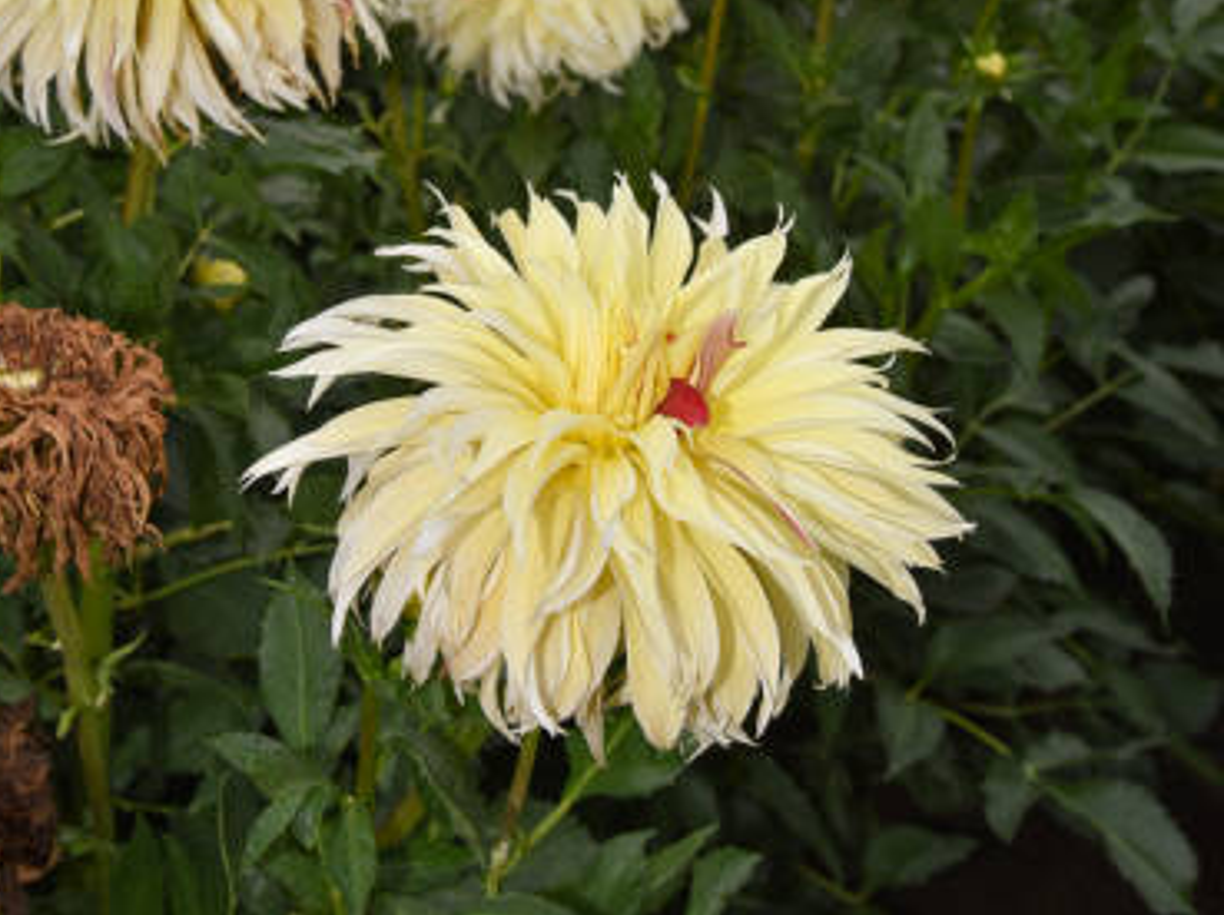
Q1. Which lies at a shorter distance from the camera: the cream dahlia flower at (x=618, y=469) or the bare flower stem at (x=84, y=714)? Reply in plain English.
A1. Pretty sure it's the cream dahlia flower.

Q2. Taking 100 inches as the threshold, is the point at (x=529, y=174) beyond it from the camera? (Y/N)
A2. N

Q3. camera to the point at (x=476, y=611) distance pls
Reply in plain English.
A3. Its depth is about 29.8 inches.

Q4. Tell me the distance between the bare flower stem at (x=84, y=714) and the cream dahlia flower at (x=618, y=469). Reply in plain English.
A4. That's roughly 10.7 inches.

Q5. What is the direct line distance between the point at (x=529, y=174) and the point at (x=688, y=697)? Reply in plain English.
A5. Straight line: 20.3 inches.

